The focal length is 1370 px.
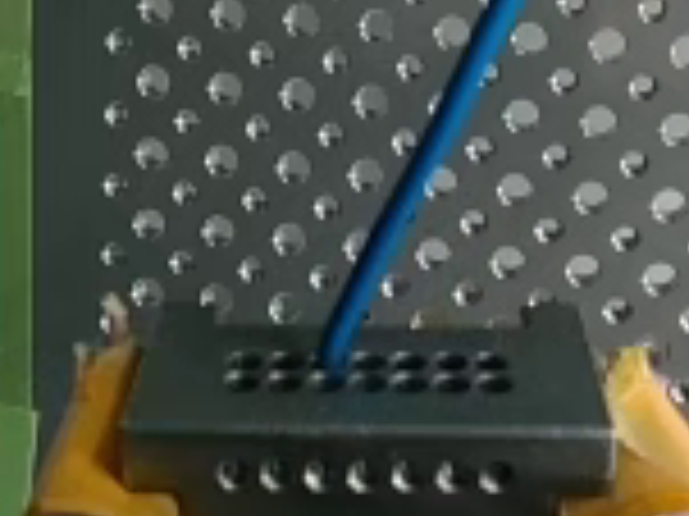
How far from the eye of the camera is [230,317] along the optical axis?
1.264 ft

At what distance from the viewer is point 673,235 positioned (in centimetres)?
35.8

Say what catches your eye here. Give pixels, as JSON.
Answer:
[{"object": "grey connector", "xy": [367, 408]}, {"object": "blue cable", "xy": [495, 47]}]

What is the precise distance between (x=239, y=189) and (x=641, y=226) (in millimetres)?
108

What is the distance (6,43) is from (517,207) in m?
0.146

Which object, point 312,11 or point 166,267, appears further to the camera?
point 166,267

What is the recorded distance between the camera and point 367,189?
1.211 feet

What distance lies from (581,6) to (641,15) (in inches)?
0.60

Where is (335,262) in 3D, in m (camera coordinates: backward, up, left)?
(-0.376, -0.001, 0.002)

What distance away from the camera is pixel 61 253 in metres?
0.388

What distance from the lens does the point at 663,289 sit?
1.194 feet

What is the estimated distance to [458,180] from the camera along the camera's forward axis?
36.5 centimetres

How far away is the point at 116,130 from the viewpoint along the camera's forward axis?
14.79 inches

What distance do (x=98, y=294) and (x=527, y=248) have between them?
0.399ft

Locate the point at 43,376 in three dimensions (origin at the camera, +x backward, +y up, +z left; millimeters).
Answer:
(-400, -34, 87)

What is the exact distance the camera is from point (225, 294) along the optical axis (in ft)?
1.258
